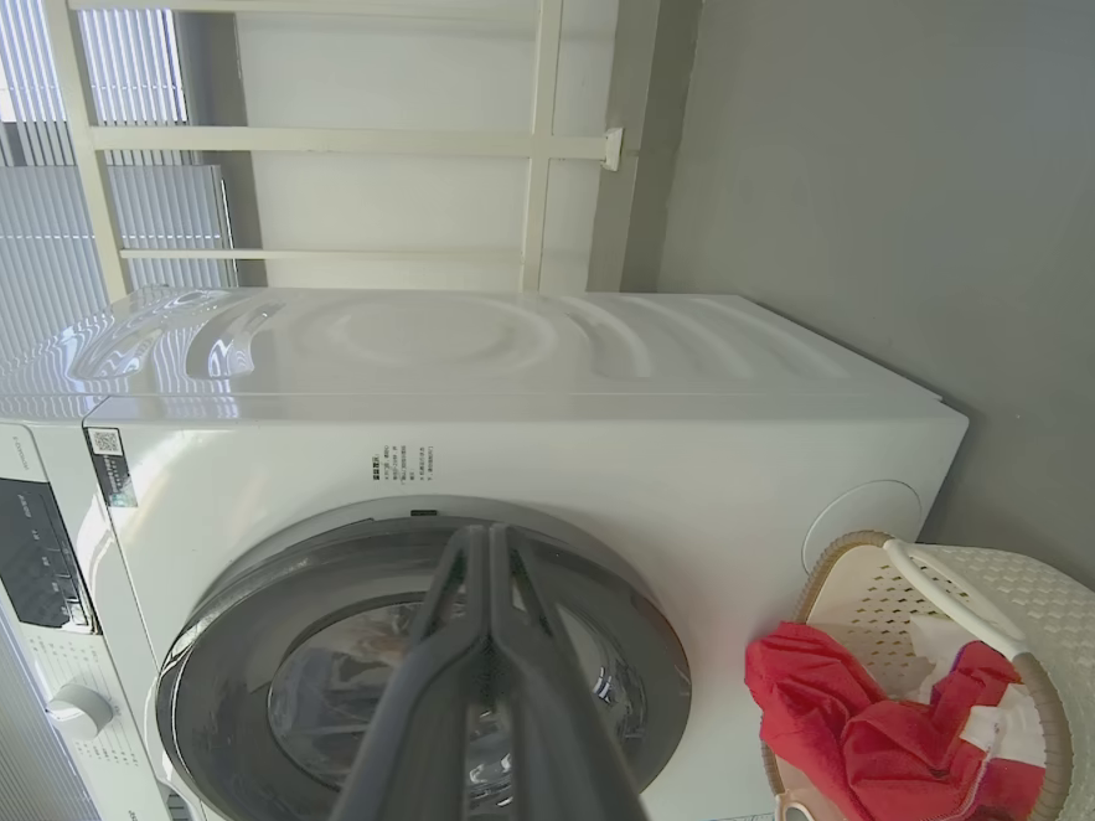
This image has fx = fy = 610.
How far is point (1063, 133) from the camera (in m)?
0.386
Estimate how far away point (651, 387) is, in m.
0.462
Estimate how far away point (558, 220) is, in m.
1.093
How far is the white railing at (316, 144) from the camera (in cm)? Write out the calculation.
Actual size: about 83.5 cm
Opposite edges: (73, 150), (621, 137)
Size in pixels = sqrt((621 - 73)^2 + (150 - 137)^2) = 548 px
Distance = focal length * actual size / size in pixels = 610 * 83.5 / 548 = 92.9 cm
